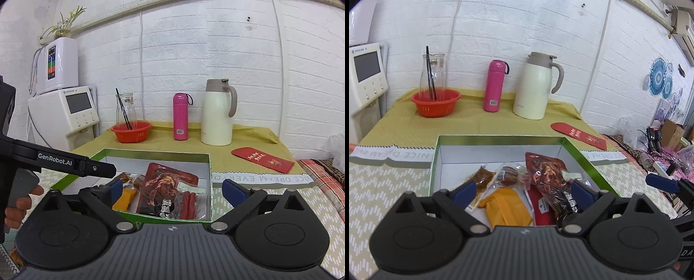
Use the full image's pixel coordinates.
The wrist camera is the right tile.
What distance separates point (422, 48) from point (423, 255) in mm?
675

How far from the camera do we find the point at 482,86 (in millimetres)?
606

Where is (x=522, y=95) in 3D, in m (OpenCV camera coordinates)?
(-0.016, -0.179, 0.582)

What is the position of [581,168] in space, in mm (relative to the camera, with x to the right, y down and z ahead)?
(112, 51, 314)

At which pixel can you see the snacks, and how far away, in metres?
(549,178), 0.268 metres

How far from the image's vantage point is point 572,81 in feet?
2.311

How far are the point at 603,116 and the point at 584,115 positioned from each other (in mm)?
149

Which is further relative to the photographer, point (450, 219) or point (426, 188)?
point (426, 188)

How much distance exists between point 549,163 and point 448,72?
52.3 cm

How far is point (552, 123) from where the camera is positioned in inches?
24.31

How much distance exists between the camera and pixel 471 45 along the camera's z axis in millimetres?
503

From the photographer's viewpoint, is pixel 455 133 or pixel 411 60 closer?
pixel 455 133

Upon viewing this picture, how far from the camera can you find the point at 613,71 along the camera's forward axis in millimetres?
725

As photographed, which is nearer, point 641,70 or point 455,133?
point 455,133

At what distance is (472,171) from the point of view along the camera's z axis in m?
0.297

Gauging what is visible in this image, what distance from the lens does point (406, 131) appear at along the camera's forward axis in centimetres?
35.6

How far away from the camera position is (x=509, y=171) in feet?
0.928

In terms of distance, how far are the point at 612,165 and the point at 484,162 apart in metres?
0.369
